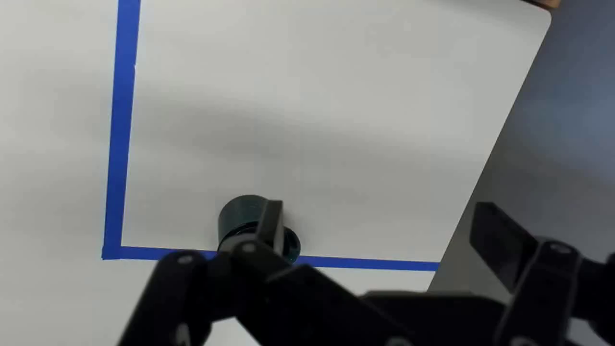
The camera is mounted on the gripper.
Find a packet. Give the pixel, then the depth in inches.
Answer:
I don't see any packet in this image.
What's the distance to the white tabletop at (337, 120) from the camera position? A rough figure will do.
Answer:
22 in
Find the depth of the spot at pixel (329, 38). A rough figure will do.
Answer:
19 in
